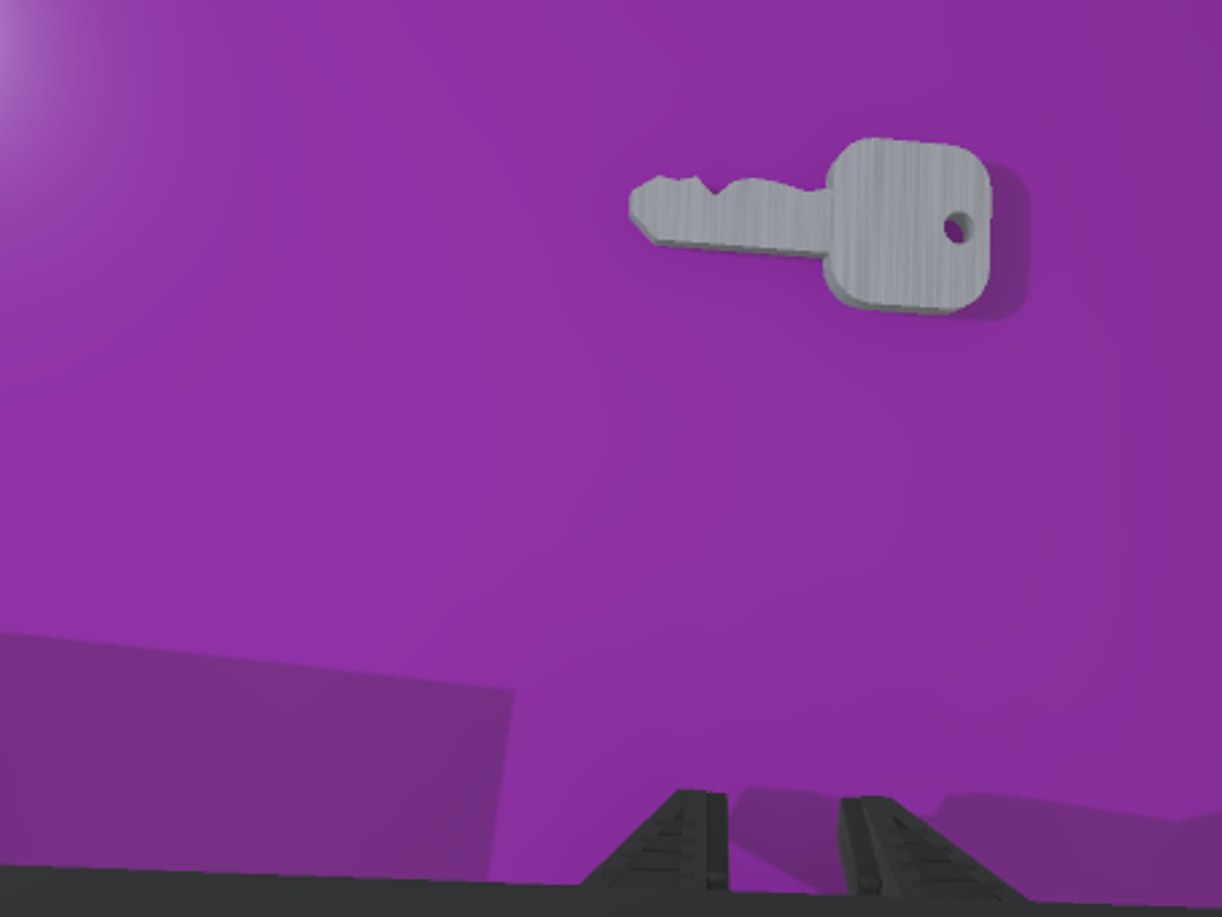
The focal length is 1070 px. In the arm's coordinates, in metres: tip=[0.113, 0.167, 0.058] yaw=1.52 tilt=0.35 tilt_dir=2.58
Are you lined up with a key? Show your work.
Key: at (848, 222)
Where the gripper would land: (770, 804)
Offset right in the image ≈ 0.006 m
Offset up in the image ≈ 0.069 m
Image right, in the arm's axes = (cos(yaw), sin(yaw)) = (cos(1.52), sin(1.52)) = (0.051, 0.999)
Image up, in the arm's axes = (-sin(yaw), cos(yaw)) = (-0.999, 0.051)
Move = offset right × image right + offset up × image up = 0.006 × (0.051, 0.999) + 0.069 × (-0.999, 0.051) = (-0.069, 0.010) m
New position = tip + move = (0.113, 0.167) + (-0.069, 0.010) = (0.044, 0.177) m
Length of the move = √((-0.069)² + 0.010²) = 0.070 m
Lined up (within 0.02 m)? 0.070 ≥ 0.02, so no
